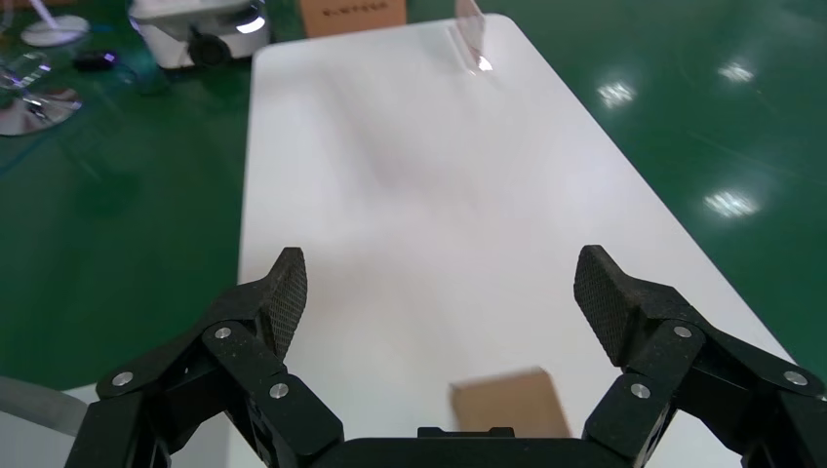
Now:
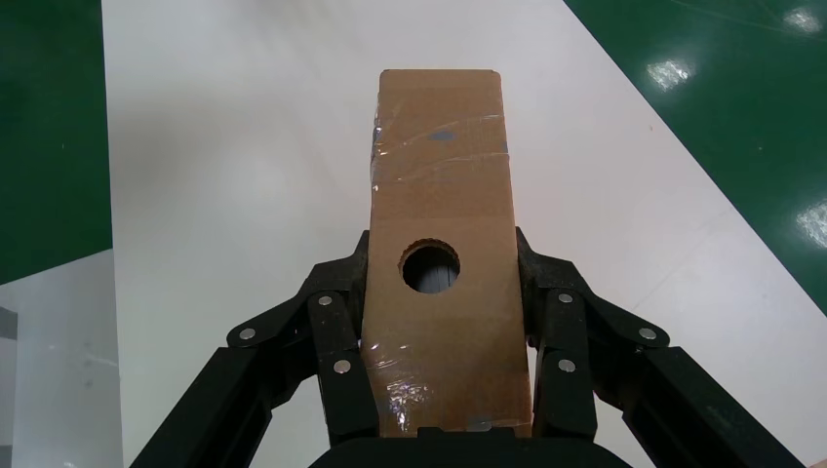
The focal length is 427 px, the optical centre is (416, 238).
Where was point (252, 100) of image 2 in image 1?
[367, 266]
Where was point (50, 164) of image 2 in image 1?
[150, 254]
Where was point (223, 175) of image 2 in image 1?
[336, 337]
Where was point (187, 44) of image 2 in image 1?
[314, 204]
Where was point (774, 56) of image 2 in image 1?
out of view
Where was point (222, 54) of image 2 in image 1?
[344, 217]
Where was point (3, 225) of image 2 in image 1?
[100, 307]
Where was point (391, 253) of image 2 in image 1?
out of view
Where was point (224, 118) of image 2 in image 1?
[341, 280]
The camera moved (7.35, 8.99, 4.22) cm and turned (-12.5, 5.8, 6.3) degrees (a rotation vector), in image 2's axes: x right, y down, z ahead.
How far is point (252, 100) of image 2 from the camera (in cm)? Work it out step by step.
Same point in image 1: (367, 266)
Lens distortion: small
With the camera's turn undone = (367, 266) rotated by (12.5, -5.8, -6.3) degrees = (320, 180)
Parallax in y = 180 - 100 = 80 px
Pixels from centre = 180 - 238 = -58 px
Depth = (focal length * move down - pixels from centre * move ahead) / parallax = (427 * 8.99 - (-58) * 4.22) / 80 = (3838.73 - (-244.76)) / 80 = 4083.49 / 80 = 51.0 cm
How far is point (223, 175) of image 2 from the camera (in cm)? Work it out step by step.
Same point in image 1: (336, 337)
Lens distortion: small
With the camera's turn undone = (336, 337) rotated by (12.5, -5.8, -6.3) degrees = (299, 254)
Parallax in y = 254 - 175 = 79 px
Pixels from centre = 254 - 238 = 16 px
Depth = (focal length * move down - pixels from centre * move ahead) / parallax = (427 * 8.99 - 16 * 4.22) / 79 = (3838.73 - 67.52) / 79 = 3771.21 / 79 = 47.7 cm
